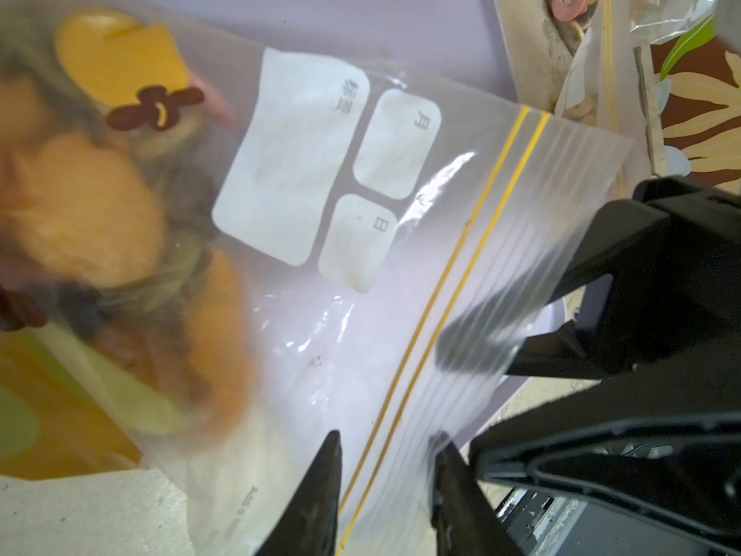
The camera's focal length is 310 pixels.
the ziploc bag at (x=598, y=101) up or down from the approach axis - up
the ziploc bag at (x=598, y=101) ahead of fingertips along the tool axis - 22.2 cm
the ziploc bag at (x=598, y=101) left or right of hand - right
